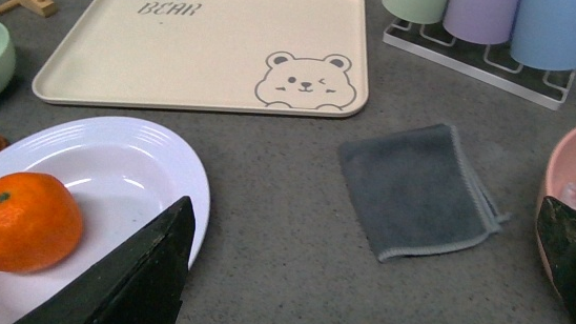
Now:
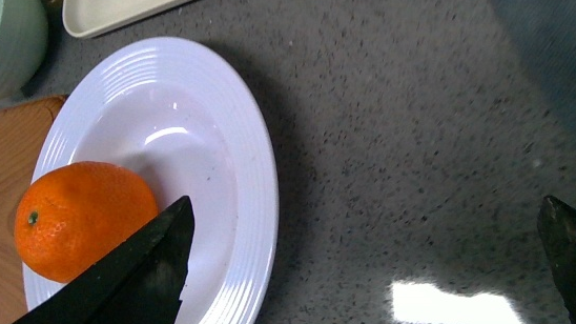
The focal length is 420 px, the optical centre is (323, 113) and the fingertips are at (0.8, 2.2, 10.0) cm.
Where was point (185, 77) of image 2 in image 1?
[151, 147]
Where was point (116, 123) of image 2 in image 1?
[65, 165]
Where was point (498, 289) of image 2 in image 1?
[318, 306]
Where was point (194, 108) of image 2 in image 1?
[145, 170]
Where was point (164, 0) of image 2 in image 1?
[131, 101]
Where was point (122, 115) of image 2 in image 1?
[75, 160]
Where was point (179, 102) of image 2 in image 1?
[132, 163]
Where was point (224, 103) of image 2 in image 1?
[179, 168]
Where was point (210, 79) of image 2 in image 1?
[172, 152]
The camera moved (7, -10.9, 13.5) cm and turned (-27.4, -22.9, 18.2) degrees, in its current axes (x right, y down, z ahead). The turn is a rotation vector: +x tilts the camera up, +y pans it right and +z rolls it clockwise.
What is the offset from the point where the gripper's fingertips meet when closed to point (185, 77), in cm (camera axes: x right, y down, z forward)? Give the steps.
In image 1: (151, 147)
Lens distortion: small
With the camera's turn undone = (151, 147) rotated by (27.4, 22.9, -18.2) degrees = (310, -31)
Shift in x = 310 - 185 = 125 px
Pixels from centre = 310 - 323 = -13 px
Depth = (focal length · move right - pixels from centre · move ahead) / shift = (420 · 7 - (-13) · 13.5) / 125 = (2940 - (-175.5)) / 125 = 3115.5 / 125 = 24.9 cm
Right of the camera = (x - centre x) · depth / focal length = (185 - 323) · 24.9 / 420 = -8.2 cm
Down from the camera = (y - centre y) · depth / focal length = (77 - 113) · 24.9 / 420 = -2.1 cm
From the fingertips = (right, down, depth) - fingertips = (-8.2, -2.1, 24.9) - (0.8, 2.2, 10.0) = (-9.0, -4.3, 14.9) cm
If I closed now, would that point be between the fingertips? no
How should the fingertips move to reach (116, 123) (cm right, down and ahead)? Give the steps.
In image 1: (65, 165)
Lens distortion: small
With the camera's turn undone = (65, 165) rotated by (27.4, 22.9, -18.2) degrees = (251, 11)
Shift in x = 251 - 116 = 135 px
Pixels from centre = 251 - 323 = -72 px
Depth = (focal length · move right - pixels from centre · move ahead) / shift = (420 · 7 - (-72) · 13.5) / 135 = (2940 - (-972)) / 135 = 3912 / 135 = 29.0 cm
Right of the camera = (x - centre x) · depth / focal length = (116 - 323) · 29.0 / 420 = -14.3 cm
Down from the camera = (y - centre y) · depth / focal length = (123 - 113) · 29.0 / 420 = 0.7 cm
From the fingertips = (right, down, depth) - fingertips = (-14.3, 0.7, 29.0) - (0.8, 2.2, 10.0) = (-15.1, -1.5, 19.0) cm
If I closed now, would that point be between the fingertips? no
